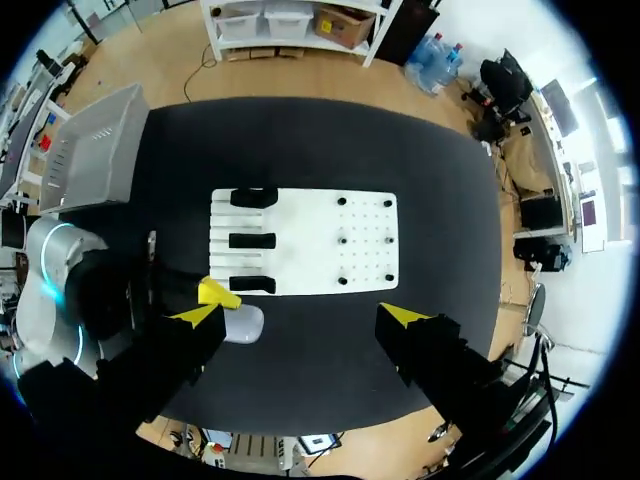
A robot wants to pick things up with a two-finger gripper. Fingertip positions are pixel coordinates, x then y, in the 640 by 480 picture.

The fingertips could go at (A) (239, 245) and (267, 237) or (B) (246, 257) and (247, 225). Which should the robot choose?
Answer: B

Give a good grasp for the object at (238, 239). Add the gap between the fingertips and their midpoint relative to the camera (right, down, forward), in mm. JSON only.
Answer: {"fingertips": [[253, 227], [253, 256]], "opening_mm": 41, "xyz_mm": [-76, 12, 290]}

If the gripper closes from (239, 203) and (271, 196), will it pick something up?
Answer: No

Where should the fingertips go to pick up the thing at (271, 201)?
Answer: [[254, 216], [256, 184]]

